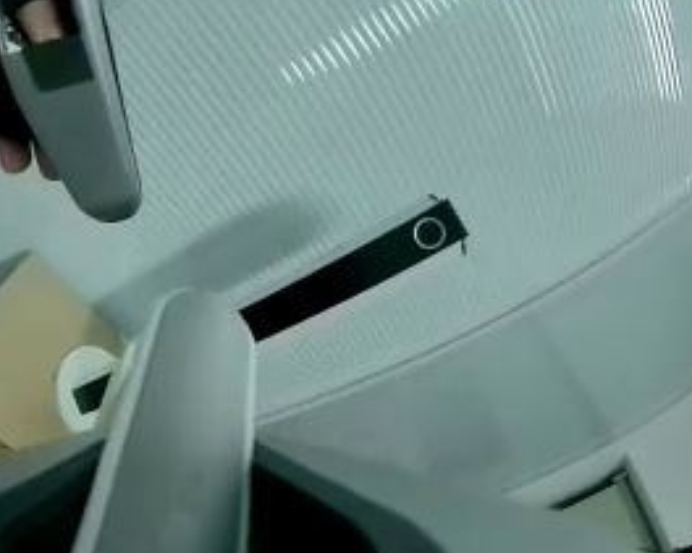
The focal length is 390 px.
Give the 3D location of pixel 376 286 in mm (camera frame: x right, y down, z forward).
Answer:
(49, 17, 683)

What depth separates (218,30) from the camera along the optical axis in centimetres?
66.6

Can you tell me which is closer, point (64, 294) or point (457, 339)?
point (64, 294)

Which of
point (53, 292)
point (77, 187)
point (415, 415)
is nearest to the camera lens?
point (77, 187)

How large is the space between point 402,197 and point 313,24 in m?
0.427

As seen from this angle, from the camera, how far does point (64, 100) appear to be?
92 millimetres

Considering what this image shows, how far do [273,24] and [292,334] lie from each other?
0.594 metres

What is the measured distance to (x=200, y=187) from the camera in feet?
2.746

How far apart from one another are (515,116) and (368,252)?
520 mm

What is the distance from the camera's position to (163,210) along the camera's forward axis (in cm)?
84.7

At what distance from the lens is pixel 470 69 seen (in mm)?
822

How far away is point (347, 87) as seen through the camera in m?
0.789

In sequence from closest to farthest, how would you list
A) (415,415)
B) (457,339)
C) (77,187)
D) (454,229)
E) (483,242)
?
(77,187) → (454,229) → (483,242) → (457,339) → (415,415)

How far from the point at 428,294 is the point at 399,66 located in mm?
578

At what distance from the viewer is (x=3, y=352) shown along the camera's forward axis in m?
0.610

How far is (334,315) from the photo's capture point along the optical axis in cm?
73.0

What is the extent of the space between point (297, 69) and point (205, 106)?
0.203 m

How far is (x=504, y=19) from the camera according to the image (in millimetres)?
780

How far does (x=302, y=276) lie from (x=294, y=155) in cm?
29.6

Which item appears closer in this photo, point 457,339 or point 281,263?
point 281,263

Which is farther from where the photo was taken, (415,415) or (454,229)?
(415,415)

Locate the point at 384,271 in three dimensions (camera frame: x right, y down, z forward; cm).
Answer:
(6.2, -0.8, 67.7)

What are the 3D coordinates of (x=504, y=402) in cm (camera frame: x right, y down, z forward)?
(57.0, 43.4, 146.2)
